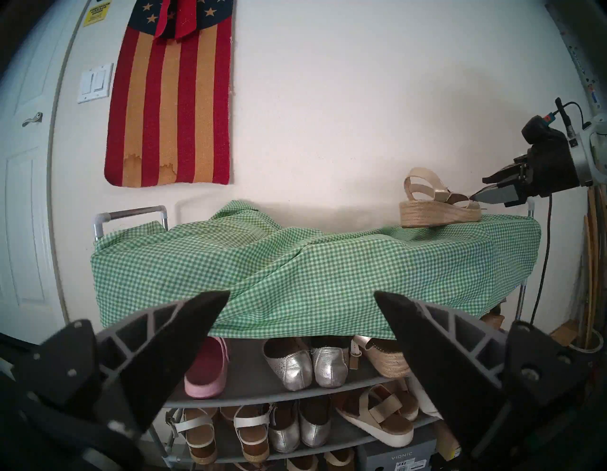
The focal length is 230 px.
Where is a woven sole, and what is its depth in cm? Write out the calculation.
Pixel: (416, 213)
Opposite edges: (440, 202), (440, 225)
Size in the image = 225 - 202 = 23 px
Actual size ≈ 4.7 cm
Depth = focal length × actual size / size in the image = 230 × 4.7 / 23 = 47.0 cm
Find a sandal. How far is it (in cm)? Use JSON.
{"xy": [371, 414], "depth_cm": 44.2}
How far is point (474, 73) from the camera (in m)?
0.71
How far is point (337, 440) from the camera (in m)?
0.45
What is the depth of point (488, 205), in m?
0.77
